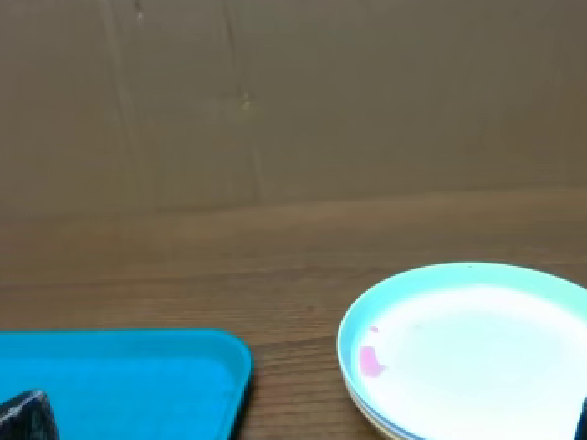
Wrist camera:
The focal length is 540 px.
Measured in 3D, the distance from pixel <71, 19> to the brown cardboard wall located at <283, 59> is 24.1 cm.
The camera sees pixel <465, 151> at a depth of 59.7 cm.
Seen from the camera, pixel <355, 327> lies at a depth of 37.2 cm.
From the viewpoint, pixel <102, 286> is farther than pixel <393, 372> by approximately 18.5 cm.
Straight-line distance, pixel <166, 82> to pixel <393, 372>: 42.9 cm.
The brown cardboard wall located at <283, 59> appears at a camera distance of 58.9 cm.
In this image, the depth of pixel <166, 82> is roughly 62.1 cm.
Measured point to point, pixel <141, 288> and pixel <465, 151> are 37.2 cm apart.
